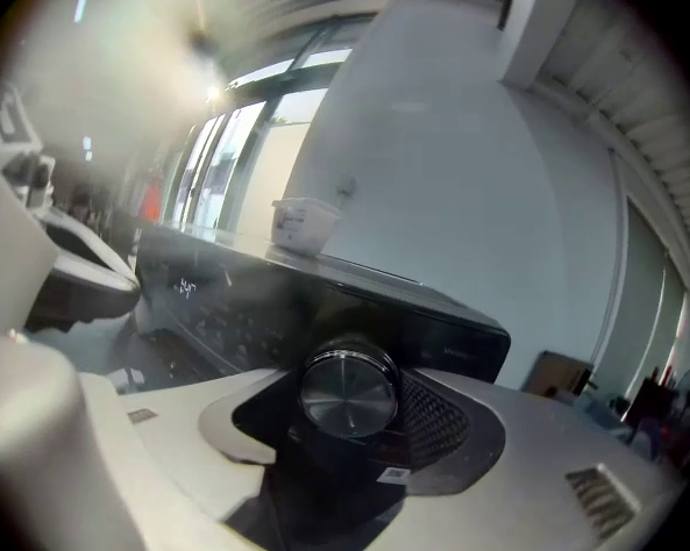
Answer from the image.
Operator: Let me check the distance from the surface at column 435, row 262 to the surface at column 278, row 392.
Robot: 33.8 inches.
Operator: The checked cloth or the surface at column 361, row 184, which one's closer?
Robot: I don't see the checked cloth anywhere in the frame.
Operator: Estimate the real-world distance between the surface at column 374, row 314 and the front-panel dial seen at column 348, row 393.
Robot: 1.9 inches.
